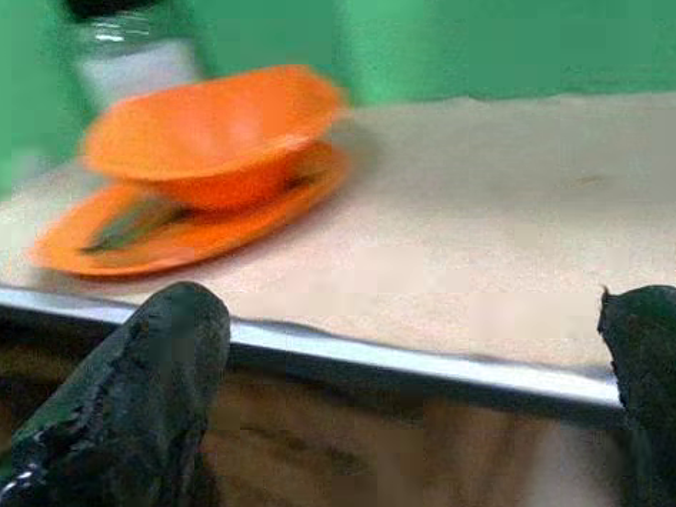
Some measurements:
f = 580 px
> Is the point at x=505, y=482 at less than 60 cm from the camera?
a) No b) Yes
a
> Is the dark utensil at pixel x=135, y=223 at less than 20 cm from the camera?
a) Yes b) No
b
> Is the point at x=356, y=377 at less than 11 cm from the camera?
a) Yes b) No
b
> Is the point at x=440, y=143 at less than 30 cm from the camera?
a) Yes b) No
b
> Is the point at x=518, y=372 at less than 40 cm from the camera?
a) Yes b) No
a
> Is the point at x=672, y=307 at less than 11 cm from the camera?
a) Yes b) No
a
